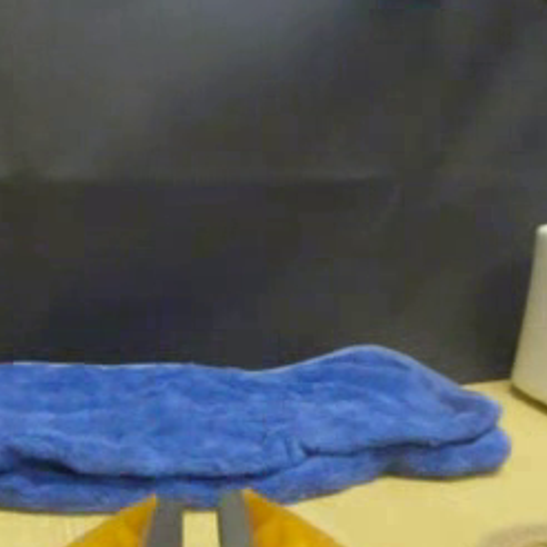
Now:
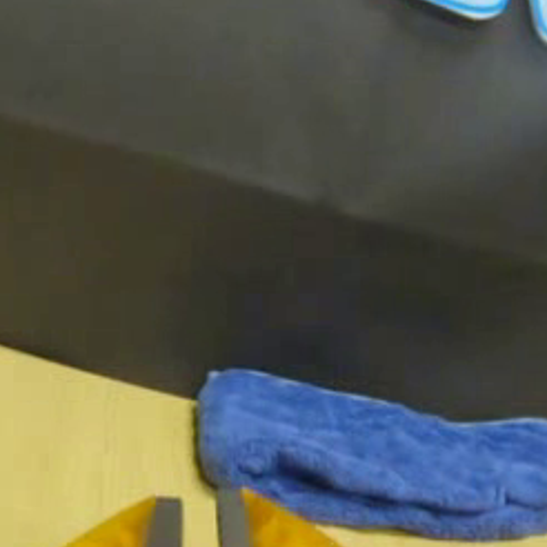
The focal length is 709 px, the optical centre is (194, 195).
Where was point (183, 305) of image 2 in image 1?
out of view
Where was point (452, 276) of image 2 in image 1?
[200, 219]
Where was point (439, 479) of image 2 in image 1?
[210, 443]
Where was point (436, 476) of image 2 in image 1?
[208, 441]
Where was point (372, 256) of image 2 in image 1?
[101, 218]
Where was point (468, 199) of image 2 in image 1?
[190, 133]
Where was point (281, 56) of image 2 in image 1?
out of view
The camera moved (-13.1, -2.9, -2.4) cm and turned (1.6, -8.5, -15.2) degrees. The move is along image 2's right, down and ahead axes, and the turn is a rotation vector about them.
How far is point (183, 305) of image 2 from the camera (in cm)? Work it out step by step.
In image 1: out of view, so can't triangulate
Estimated depth ≈ 51.8 cm
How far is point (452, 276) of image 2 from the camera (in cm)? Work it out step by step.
In image 1: (200, 219)
Lens distortion: too large to triangulate
Estimated depth ≈ 53.1 cm
